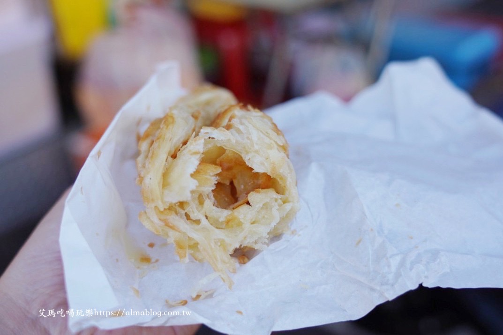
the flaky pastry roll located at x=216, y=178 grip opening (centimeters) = 5.7
